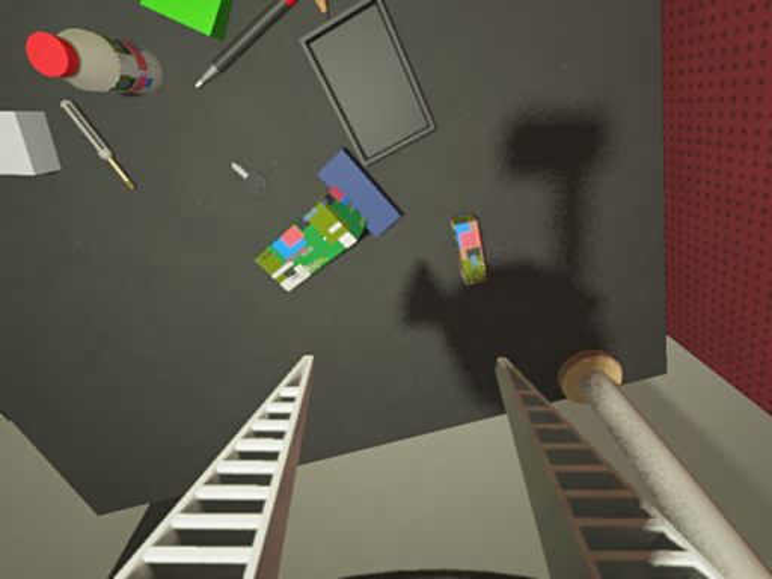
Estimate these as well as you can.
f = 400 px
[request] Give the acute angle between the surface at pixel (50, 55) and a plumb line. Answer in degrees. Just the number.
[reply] 90
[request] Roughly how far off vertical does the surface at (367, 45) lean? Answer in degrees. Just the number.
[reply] 90
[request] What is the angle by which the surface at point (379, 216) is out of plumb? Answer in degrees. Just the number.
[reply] 90
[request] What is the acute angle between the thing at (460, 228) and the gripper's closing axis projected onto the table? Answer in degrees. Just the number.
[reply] 74
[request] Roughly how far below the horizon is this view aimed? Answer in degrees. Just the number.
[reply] 66
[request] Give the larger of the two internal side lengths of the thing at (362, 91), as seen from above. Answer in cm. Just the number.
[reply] 13.1
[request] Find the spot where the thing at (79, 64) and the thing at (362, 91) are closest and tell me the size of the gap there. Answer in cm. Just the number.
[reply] 15.8
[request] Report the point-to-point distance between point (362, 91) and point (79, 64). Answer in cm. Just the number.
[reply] 25.8
